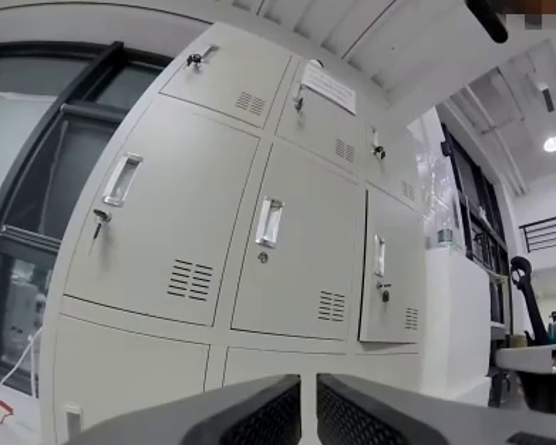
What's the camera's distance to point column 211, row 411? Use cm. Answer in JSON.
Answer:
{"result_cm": 5.8}
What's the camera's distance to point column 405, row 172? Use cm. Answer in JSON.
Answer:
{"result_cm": 74.2}
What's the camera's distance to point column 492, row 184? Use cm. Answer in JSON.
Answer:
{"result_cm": 395.5}
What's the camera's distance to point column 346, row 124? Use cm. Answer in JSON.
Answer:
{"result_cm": 67.8}
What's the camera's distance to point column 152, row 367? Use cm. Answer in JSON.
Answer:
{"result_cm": 27.9}
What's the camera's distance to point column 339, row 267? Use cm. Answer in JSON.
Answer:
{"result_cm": 47.7}
